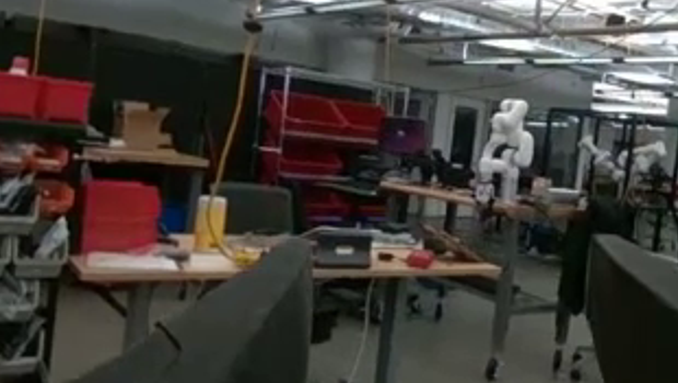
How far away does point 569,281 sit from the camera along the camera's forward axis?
166.92 inches

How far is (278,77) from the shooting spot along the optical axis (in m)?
5.792

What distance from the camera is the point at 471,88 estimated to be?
19.448ft

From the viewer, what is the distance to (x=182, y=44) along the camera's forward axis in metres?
5.520

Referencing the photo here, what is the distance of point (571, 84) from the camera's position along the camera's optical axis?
572.4 centimetres

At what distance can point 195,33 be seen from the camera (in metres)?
5.655

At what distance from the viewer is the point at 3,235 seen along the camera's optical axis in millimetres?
2172

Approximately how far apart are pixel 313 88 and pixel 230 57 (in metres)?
0.743

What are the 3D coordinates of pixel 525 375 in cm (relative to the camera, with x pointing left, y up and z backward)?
(-111.0, -108.2, -417.0)

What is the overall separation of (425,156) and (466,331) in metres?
1.268

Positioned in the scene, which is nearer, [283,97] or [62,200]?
[62,200]

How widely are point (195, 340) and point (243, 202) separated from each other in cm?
324.4

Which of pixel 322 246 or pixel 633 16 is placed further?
pixel 633 16

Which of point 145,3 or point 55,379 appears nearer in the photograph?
point 55,379

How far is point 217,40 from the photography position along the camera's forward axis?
572.3cm

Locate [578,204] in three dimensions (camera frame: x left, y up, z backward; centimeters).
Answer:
(-150.7, -8.0, -435.4)

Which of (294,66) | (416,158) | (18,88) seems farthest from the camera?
(294,66)

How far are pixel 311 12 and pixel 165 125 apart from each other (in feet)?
5.062

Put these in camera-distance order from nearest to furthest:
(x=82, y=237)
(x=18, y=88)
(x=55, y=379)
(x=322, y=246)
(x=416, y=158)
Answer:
(x=18, y=88)
(x=82, y=237)
(x=322, y=246)
(x=55, y=379)
(x=416, y=158)

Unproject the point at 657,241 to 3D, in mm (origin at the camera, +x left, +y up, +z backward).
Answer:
(-2188, -344, -4733)

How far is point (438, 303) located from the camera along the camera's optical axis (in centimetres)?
540.7

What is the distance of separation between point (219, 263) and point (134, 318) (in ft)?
1.465

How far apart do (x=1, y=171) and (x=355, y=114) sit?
3928mm
